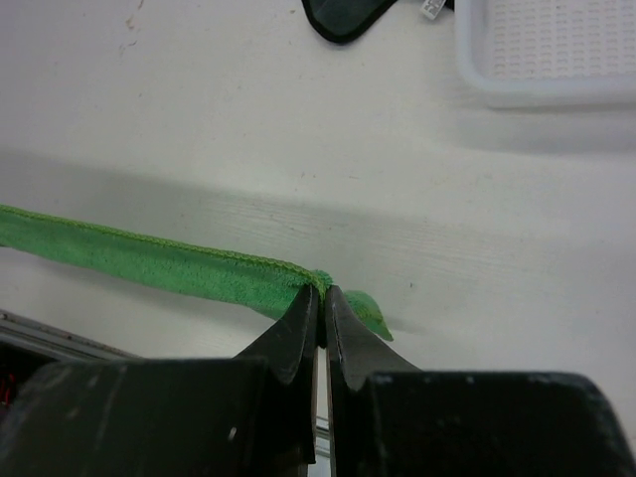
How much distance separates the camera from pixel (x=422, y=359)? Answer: approx. 41.3 centimeters
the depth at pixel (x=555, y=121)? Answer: approx. 41.6 centimeters
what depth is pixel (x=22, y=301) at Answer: approx. 55.6 centimeters
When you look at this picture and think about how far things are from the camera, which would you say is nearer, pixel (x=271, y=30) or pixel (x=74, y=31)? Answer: pixel (x=271, y=30)
